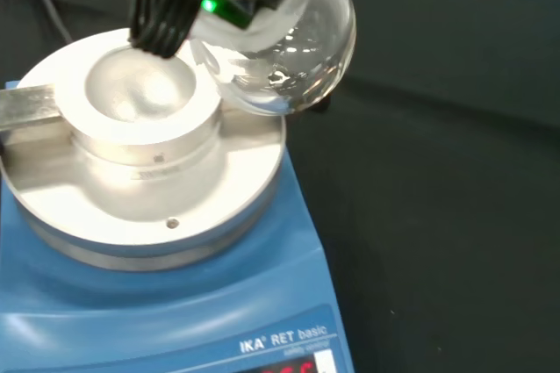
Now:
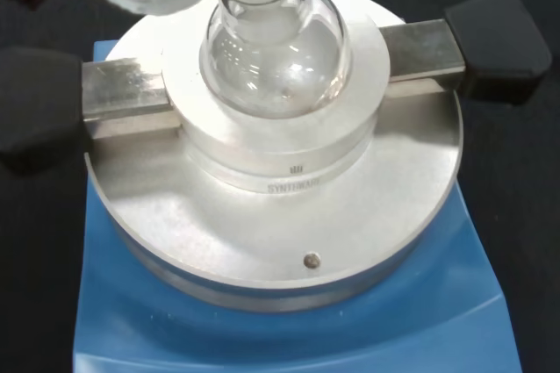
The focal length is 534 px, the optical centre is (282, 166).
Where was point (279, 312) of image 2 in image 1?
[155, 270]
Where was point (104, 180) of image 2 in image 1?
[14, 177]
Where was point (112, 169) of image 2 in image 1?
[20, 169]
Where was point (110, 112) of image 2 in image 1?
[16, 124]
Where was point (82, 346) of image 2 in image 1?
[2, 306]
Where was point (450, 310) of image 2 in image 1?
[284, 260]
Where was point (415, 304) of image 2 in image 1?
[259, 259]
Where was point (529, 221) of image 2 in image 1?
[366, 208]
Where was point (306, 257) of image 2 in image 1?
[169, 222]
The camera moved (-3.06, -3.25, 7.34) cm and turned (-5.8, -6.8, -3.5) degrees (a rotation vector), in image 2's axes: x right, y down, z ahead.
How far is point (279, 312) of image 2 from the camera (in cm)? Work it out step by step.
In image 1: (155, 270)
Lens distortion: small
Corrected for the turn = (155, 270) rotated by (5.8, 6.8, 3.5) degrees = (217, 207)
Shift in y = 207 − 312 = -105 px
Pixels from centre = 207 − 166 = 41 px
Depth = (focal length × move down − pixels from centre × move ahead) / shift = (534 × (-3.25) − 41 × 7.34) / (-105) = (-1735.5 − 300.94) / (-105) = -2036.44 / (-105) = 19.4 cm
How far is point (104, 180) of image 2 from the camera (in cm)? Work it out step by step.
In image 1: (14, 177)
Lens distortion: small
Corrected for the turn = (14, 177) rotated by (5.8, 6.8, 3.5) degrees = (90, 110)
Shift in y = 110 − 180 = -70 px
Pixels from centre = 110 − 166 = -56 px
Depth = (focal length × move down − pixels from centre × move ahead) / shift = (534 × (-3.25) − (-56) × 7.34) / (-70) = (-1735.5 − (-411.04)) / (-70) = -1324.46 / (-70) = 18.9 cm
